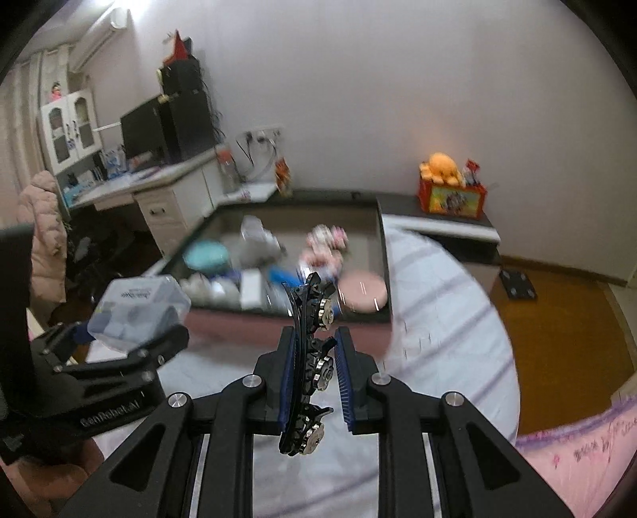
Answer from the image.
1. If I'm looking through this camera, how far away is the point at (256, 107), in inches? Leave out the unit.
43.5
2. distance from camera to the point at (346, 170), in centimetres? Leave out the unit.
124.7
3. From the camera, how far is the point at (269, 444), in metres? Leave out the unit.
0.167
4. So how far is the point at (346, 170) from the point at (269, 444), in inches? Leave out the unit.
51.4
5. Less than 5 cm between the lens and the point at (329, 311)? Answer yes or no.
No.
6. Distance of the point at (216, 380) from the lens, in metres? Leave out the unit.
0.218
